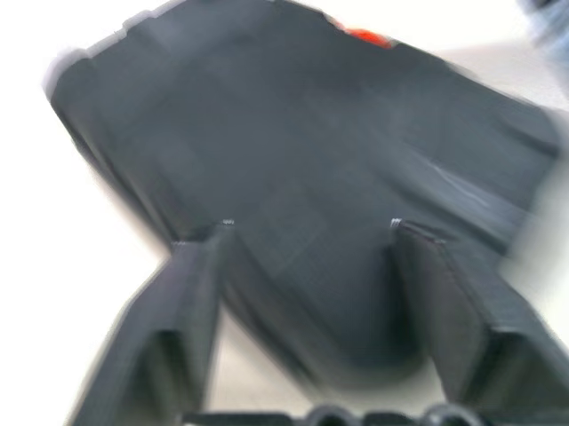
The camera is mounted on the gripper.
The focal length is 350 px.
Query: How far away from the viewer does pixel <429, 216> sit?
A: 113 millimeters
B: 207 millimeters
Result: A: 113 millimeters
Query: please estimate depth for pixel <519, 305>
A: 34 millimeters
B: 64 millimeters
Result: B: 64 millimeters
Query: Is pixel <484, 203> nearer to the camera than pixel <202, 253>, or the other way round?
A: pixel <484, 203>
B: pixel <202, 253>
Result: B: pixel <202, 253>
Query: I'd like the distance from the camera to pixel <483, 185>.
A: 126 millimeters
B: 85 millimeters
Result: A: 126 millimeters
